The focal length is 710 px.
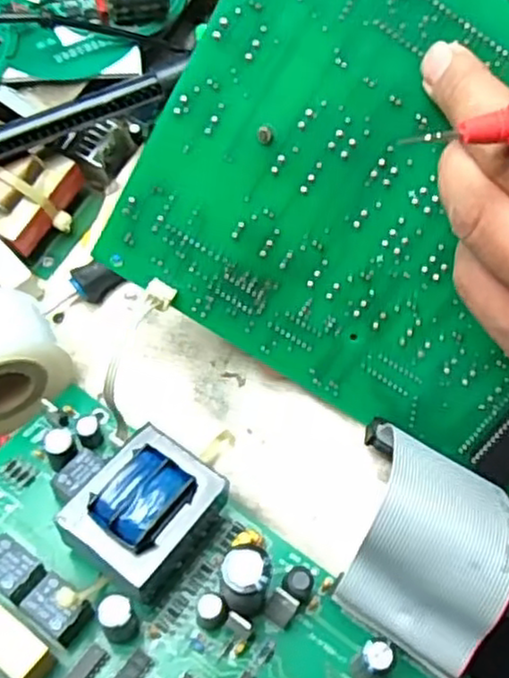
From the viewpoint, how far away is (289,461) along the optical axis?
297 mm

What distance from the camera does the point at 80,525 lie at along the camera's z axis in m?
0.253

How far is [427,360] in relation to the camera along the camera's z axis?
277 millimetres

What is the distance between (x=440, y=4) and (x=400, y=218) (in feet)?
0.236

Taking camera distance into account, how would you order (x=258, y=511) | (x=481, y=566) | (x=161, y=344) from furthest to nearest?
(x=161, y=344) > (x=258, y=511) > (x=481, y=566)

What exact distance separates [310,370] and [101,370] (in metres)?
0.098

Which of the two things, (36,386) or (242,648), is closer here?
(242,648)

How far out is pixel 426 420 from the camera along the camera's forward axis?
28.9 centimetres

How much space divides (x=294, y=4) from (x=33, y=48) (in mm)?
167

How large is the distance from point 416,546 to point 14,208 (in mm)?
230

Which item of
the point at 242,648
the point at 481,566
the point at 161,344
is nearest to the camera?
the point at 481,566

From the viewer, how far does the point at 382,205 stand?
0.830 feet

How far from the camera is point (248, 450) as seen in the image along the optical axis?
0.300m

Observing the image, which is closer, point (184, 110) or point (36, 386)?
point (184, 110)

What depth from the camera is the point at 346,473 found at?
0.959ft

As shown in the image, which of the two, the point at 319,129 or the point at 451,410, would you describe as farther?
the point at 451,410

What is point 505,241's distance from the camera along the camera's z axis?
189 millimetres

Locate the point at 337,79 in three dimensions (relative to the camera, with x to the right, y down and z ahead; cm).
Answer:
(2.8, -8.8, 23.6)

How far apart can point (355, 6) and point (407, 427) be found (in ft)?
0.535

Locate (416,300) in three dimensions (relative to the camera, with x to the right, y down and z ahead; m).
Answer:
(0.062, -0.015, 0.266)

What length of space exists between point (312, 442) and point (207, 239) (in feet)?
0.313

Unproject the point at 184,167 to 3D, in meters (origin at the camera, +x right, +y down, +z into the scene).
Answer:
(-0.025, -0.063, 0.261)

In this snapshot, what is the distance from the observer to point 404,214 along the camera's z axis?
25.3 cm
